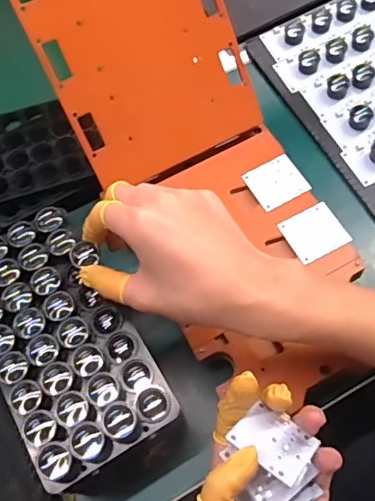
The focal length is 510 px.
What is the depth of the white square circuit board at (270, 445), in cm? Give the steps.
Opposite edges: (242, 419), (316, 474)
Real size ≈ 5.7 cm
Apparent size = √((316 - 242)² + (474 - 419)²) = 92 px
Distance from the camera = focal length × real size / apparent size = 510 × 5.7 / 92 = 31.6 cm
